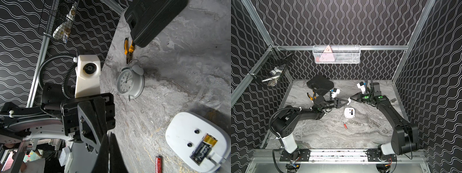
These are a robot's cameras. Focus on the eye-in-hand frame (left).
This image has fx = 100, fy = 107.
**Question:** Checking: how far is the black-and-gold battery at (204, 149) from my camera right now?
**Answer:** 7.5 in

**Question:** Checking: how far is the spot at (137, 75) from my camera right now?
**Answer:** 14.6 in

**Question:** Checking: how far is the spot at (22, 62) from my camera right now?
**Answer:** 21.5 in

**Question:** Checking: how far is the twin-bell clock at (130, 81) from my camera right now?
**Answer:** 14.9 in

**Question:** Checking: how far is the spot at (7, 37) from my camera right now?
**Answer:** 19.1 in

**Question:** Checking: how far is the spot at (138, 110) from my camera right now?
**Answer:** 14.9 in

